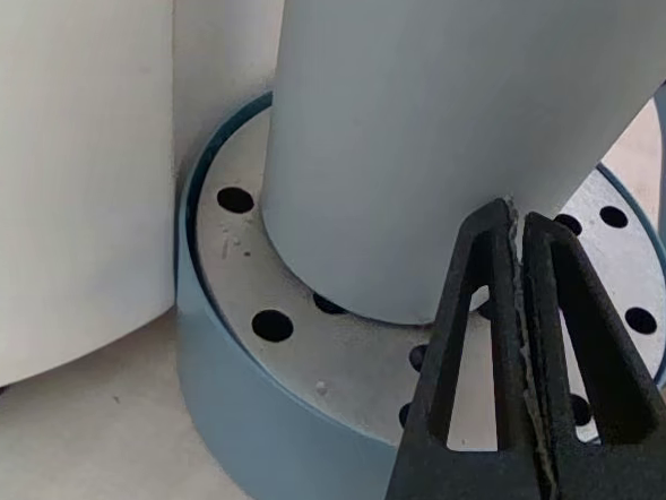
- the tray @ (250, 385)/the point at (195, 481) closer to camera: The tray @ (250, 385).
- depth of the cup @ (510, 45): 4 in.
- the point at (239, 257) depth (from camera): 6 in.
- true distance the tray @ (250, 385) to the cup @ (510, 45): 3 in.
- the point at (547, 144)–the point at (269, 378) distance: 3 in.
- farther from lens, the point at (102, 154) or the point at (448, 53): The point at (102, 154).
